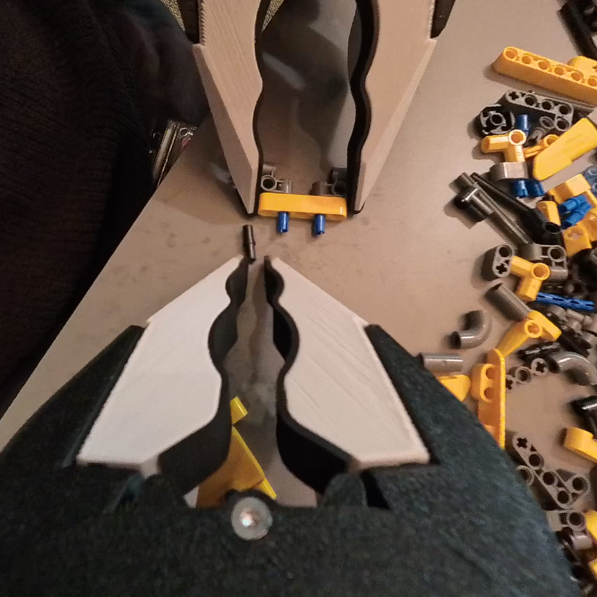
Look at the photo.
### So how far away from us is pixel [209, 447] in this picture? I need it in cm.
6.8 cm

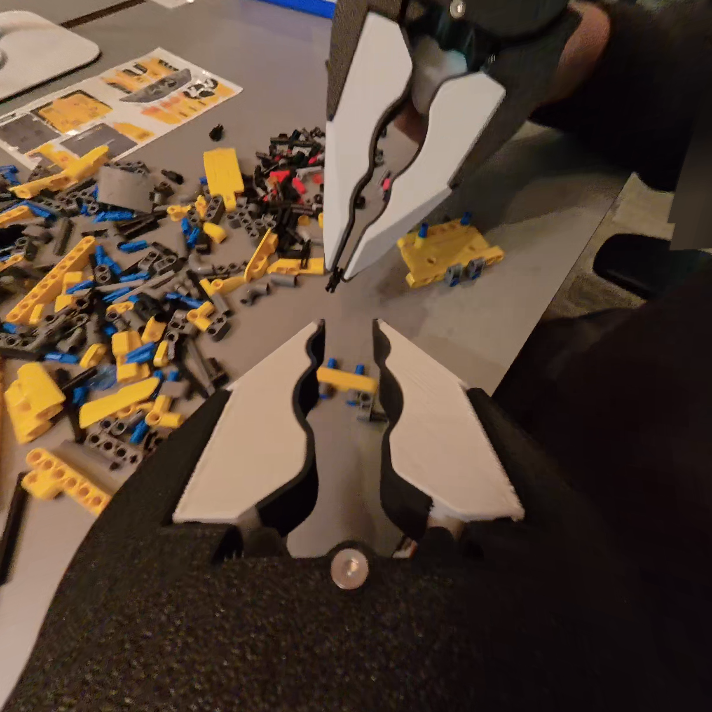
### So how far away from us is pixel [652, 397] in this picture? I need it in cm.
17.9 cm

